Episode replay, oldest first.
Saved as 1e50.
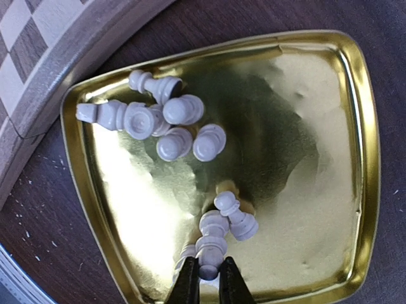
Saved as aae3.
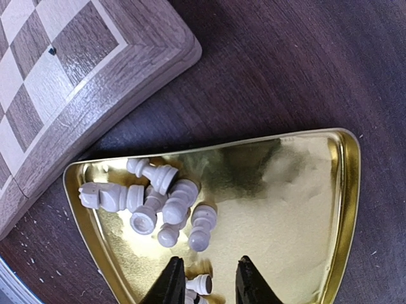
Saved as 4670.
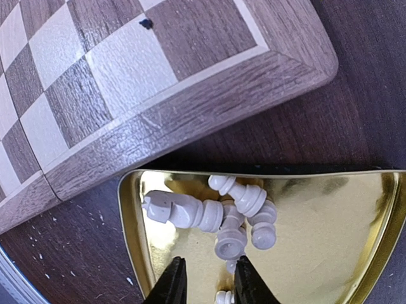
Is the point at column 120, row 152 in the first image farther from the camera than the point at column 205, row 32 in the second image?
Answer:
yes
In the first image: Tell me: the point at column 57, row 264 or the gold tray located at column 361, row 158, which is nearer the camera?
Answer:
the gold tray located at column 361, row 158
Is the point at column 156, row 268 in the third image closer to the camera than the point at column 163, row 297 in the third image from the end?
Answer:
yes
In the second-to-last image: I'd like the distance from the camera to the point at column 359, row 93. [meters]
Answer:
0.102 metres
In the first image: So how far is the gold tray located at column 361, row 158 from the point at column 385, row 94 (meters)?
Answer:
0.047 metres
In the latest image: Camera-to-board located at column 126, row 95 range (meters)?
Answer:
0.075 metres
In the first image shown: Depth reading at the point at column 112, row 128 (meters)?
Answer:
0.100 metres
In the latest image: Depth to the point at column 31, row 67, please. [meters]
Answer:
0.076 metres
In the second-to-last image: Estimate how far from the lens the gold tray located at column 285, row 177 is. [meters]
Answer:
0.116 metres
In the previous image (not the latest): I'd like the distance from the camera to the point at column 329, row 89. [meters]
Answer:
0.103 metres
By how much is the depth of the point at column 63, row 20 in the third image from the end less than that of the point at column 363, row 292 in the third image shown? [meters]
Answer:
0.037 metres
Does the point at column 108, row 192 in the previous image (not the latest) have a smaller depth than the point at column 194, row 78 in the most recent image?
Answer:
no
